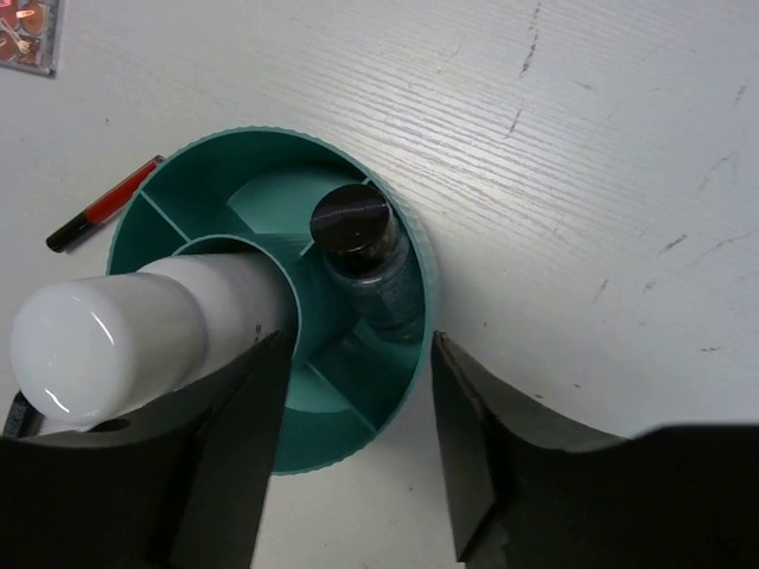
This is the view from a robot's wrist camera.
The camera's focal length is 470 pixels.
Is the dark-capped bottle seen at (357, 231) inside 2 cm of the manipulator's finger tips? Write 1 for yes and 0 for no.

0

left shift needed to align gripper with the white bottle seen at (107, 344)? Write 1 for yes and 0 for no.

1

